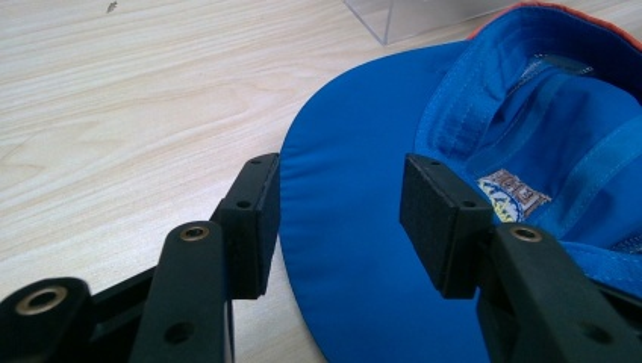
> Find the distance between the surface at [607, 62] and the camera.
17.3 cm
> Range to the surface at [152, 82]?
21.2 cm
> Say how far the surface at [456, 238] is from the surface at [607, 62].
17.2 cm
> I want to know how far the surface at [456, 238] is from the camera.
7.6 cm
